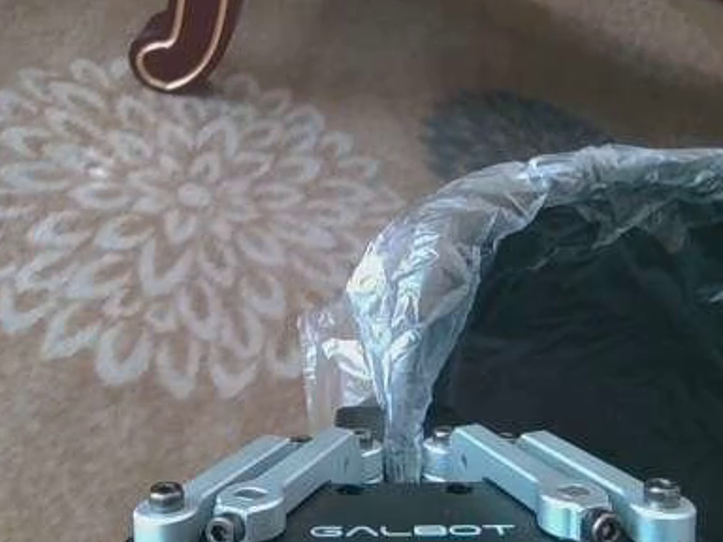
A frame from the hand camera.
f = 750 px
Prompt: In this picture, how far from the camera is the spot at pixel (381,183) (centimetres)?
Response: It's about 81.8 centimetres away.

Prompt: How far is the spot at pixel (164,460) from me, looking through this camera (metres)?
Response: Estimated at 0.523 metres.

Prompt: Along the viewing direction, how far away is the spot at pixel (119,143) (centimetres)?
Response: Somewhere near 71.3 centimetres.

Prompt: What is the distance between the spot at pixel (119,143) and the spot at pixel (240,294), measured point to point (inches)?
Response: The distance is about 8.1 inches.

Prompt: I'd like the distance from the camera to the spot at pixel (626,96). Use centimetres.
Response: About 119.3 centimetres from the camera.

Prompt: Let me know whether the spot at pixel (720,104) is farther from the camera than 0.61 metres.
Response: yes

